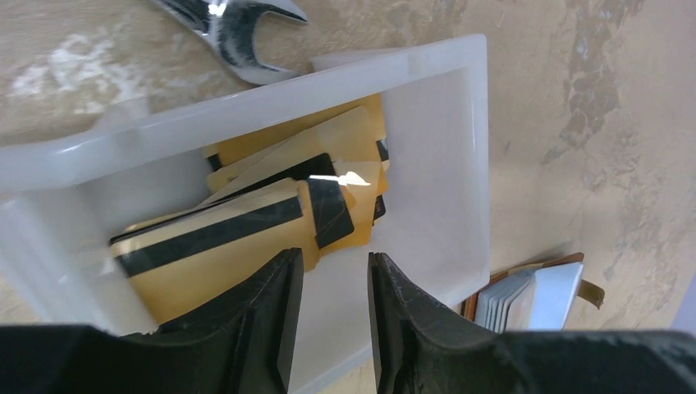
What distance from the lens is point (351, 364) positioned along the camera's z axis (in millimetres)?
147

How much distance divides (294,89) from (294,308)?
0.08 m

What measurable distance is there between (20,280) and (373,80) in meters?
0.13

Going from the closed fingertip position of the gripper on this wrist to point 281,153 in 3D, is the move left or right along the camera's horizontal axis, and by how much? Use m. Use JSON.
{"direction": "left", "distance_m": 0.027}

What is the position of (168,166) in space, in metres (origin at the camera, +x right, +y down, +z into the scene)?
(-0.084, -0.015, 0.160)

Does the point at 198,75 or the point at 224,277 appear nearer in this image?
the point at 198,75

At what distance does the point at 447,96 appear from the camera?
144 millimetres

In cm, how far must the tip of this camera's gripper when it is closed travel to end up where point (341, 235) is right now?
5.4

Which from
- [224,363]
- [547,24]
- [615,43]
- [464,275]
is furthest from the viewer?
[615,43]

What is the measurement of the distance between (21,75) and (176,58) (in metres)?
0.05

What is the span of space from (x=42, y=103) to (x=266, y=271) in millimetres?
112

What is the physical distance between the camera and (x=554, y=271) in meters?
0.34

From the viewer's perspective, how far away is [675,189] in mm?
478

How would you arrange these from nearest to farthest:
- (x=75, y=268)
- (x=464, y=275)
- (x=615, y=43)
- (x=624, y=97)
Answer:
1. (x=75, y=268)
2. (x=464, y=275)
3. (x=615, y=43)
4. (x=624, y=97)

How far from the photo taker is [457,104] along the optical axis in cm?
14.2

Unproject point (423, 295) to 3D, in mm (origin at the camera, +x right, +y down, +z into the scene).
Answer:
(19, 26, 95)

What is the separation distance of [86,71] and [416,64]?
129 mm

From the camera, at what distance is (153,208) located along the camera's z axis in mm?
162

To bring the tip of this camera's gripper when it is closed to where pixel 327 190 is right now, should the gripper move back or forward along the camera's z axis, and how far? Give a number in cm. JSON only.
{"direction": "forward", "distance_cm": 3.9}

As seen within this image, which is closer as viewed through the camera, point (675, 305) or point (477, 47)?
point (477, 47)

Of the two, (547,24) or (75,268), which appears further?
(547,24)

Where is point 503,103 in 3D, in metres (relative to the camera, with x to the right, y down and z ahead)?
(0.112, -0.072, 0.261)

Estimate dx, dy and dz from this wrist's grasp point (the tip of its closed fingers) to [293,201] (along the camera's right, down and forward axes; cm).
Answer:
(-2.2, -2.4, 2.8)

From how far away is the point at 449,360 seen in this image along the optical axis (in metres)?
0.04

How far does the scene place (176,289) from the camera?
17.2 centimetres

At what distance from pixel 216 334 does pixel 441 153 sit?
5.04 inches

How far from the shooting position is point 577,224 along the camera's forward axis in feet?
1.22
